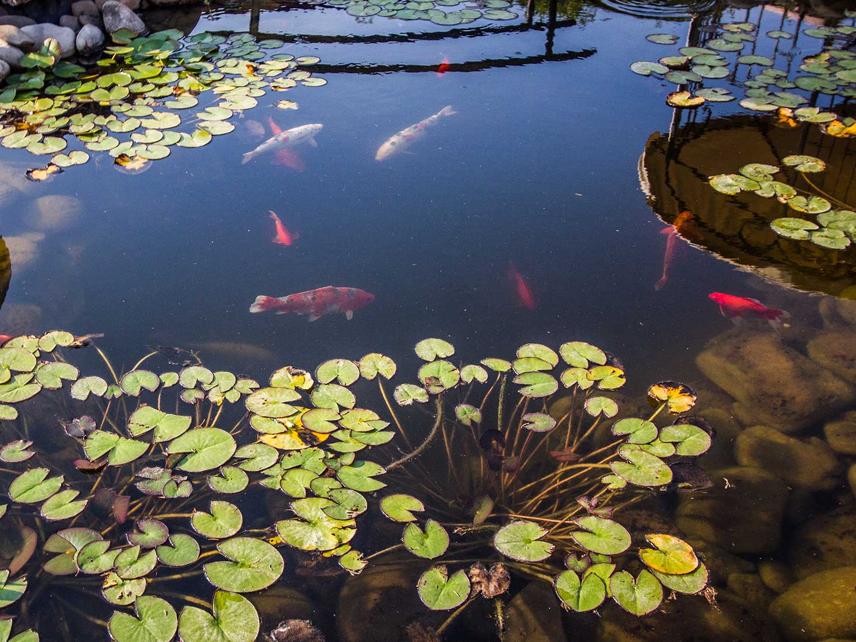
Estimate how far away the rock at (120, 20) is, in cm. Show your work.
Edges: (103, 22), (144, 22)
Real size ≈ 30.5 cm
Size in pixels = 144 − 103 = 41 px
Focal length ≈ 730 px
Distance = focal length × real size / size in pixels = 730 × 30.5 / 41 = 543.0 cm
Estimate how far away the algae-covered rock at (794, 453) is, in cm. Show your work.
Edges: (734, 446), (841, 471)
Real size ≈ 34.4 cm
Size in pixels = √((841 − 734)² + (471 − 446)²) = 110 px
Distance = focal length × real size / size in pixels = 730 × 34.4 / 110 = 228.3 cm
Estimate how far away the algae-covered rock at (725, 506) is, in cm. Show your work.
Edges: (675, 511), (785, 511)
Real size ≈ 31.9 cm
Size in pixels = 785 − 675 = 110 px
Distance = focal length × real size / size in pixels = 730 × 31.9 / 110 = 211.7 cm
